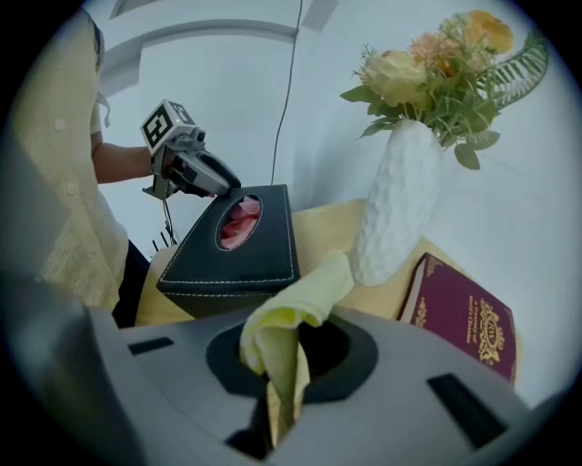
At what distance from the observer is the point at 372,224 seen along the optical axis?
13.3 centimetres

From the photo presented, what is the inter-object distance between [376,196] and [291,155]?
0.645m

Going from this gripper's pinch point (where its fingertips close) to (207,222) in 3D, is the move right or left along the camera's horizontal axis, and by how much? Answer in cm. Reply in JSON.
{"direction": "left", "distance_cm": 9.4}

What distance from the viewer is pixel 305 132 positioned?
581 millimetres

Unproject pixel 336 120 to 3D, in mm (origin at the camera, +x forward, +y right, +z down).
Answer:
(434, 156, -430)

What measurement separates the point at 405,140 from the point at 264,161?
2.128 feet

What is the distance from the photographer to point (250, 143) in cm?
54.4

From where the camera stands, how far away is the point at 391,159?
9.8 centimetres

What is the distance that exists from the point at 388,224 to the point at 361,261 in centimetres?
6.5

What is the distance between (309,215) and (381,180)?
0.763 ft

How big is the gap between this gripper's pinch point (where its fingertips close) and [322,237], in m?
0.185

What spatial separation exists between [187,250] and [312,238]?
21.3 centimetres

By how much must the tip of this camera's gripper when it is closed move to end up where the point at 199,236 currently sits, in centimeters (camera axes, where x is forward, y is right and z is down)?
(2.0, -9.5, -4.8)

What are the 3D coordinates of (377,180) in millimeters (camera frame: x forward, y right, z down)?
(120, 81, -51)

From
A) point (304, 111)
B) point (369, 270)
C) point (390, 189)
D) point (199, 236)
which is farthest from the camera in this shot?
point (304, 111)

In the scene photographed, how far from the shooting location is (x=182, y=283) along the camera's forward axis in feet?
0.324

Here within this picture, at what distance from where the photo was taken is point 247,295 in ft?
0.335

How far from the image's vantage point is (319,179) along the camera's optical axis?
2.113 ft

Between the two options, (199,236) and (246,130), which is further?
(246,130)

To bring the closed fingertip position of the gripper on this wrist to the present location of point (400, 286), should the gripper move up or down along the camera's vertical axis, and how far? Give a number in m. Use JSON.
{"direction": "down", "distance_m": 0.034}

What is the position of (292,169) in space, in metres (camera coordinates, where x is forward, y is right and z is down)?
(0.693, -0.022, -0.330)

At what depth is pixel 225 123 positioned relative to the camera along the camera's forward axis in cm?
44.9

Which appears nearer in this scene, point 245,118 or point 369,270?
point 369,270

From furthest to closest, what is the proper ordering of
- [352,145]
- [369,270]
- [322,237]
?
[352,145] > [322,237] > [369,270]

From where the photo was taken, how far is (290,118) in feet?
1.770

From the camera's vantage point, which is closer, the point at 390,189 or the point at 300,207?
the point at 390,189

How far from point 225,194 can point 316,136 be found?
551 mm
